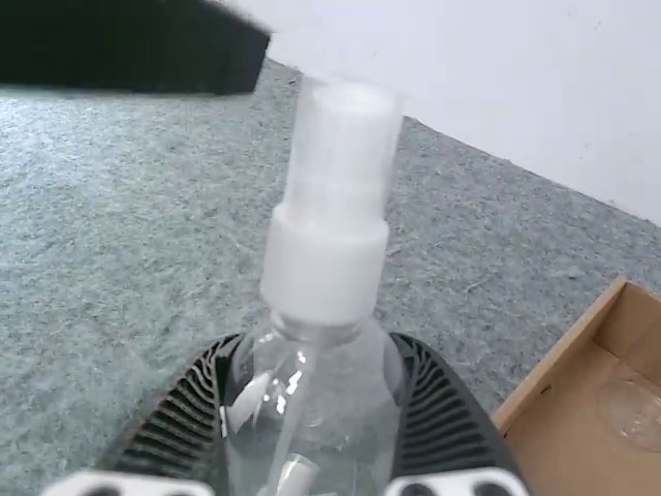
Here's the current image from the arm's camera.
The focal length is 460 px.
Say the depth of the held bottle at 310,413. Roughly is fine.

10cm

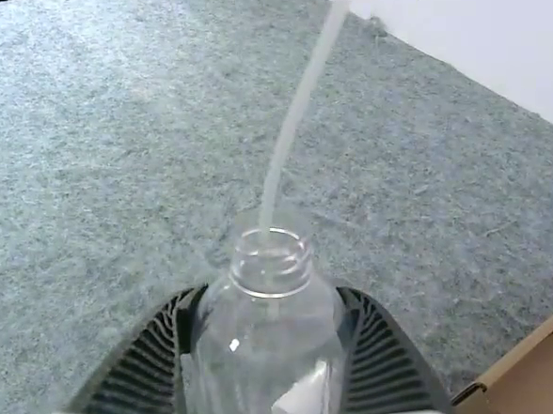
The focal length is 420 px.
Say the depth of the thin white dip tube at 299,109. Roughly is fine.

41cm

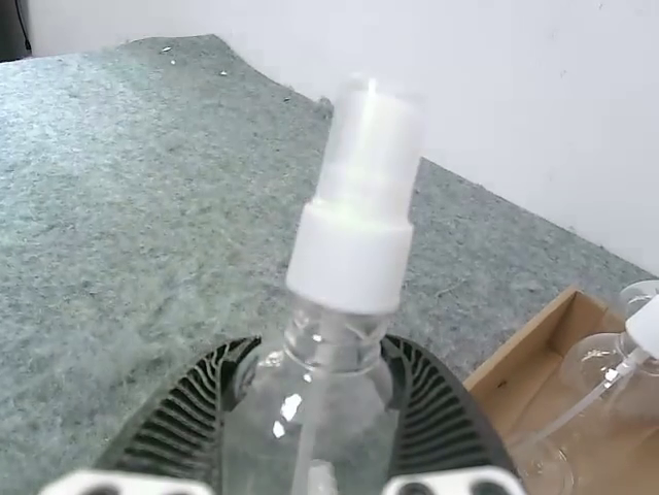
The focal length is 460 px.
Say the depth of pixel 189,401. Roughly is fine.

9cm

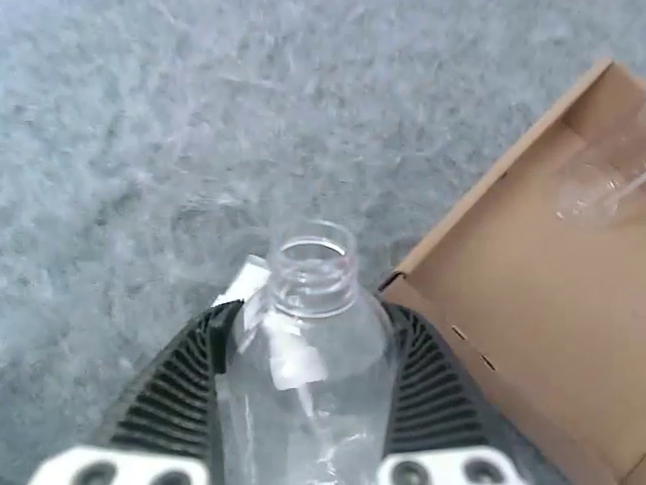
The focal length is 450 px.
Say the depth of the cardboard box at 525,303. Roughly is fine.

24cm

